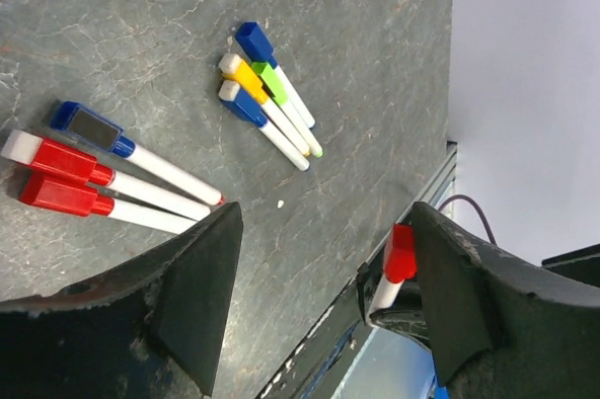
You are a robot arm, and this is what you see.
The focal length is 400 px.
The red cap at (48, 191) — how far ahead of the fingertips along the approach axis? -> 0.8 cm
Give me the range from the camera to the small blue pen cap at (250, 36). -> 23.8 cm
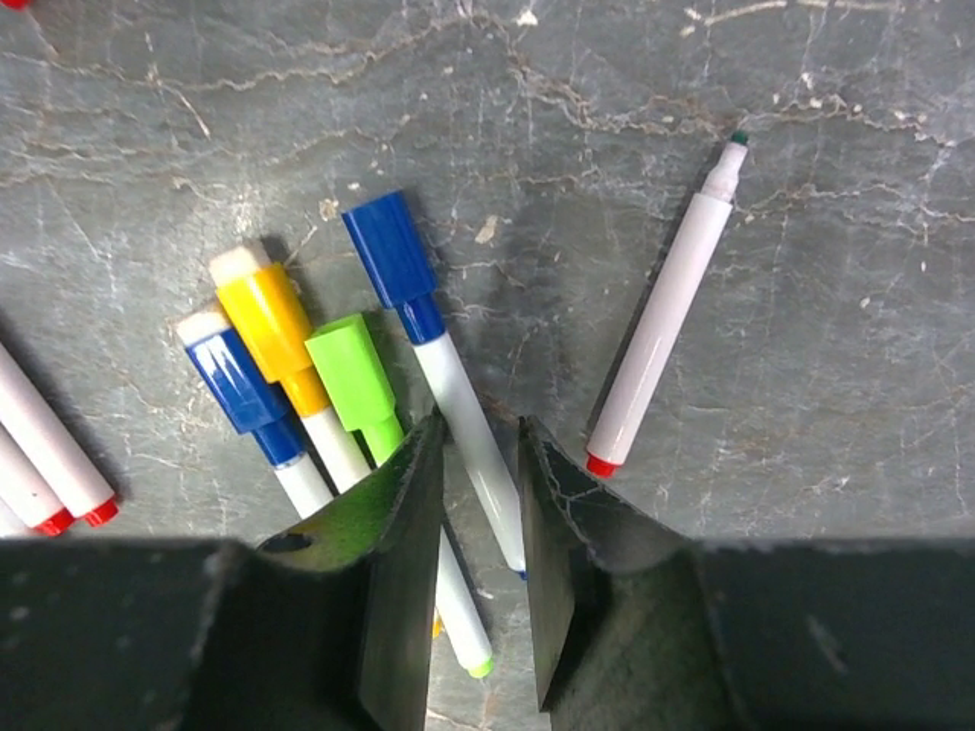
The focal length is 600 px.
The blue cap at (381, 227) — how far ahead of the fingertips along the approach axis? -> 2.1 cm
Give me the range from the camera to the red cap at (63, 518). -> 14.9 cm
